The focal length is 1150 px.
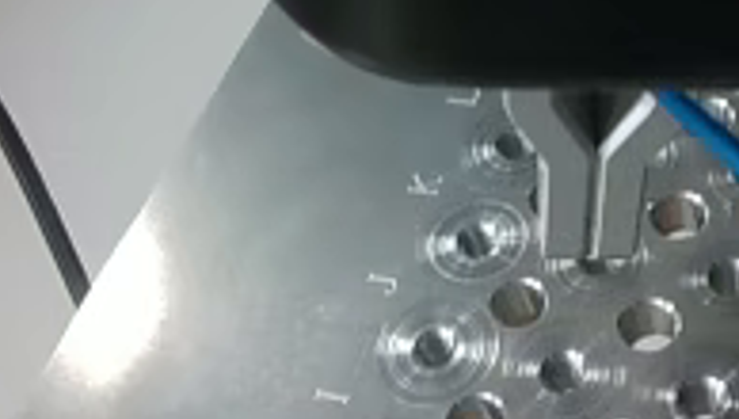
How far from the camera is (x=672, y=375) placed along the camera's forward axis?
0.159 meters

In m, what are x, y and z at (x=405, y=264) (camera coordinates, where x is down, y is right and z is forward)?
(0.009, 0.006, 0.185)

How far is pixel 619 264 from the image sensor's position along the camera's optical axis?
17.2cm

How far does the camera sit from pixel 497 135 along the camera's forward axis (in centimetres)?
19.6

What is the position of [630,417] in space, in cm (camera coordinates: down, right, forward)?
(2.9, 3.6, 15.7)

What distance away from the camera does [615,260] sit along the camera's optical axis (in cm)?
17.2

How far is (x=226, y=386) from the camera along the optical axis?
0.180m

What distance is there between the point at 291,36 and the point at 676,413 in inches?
4.27

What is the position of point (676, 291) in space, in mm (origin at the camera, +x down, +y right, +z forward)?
(12, 45, 167)

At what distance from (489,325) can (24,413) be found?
0.074 metres

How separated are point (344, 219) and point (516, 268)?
0.032 meters

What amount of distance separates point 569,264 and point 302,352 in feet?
0.141

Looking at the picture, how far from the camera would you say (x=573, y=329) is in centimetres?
16.8

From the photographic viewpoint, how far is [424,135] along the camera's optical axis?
20.0 cm

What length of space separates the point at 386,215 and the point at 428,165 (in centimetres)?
1.2

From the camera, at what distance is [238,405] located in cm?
17.8

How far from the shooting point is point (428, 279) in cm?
18.2

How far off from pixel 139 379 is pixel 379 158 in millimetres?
53
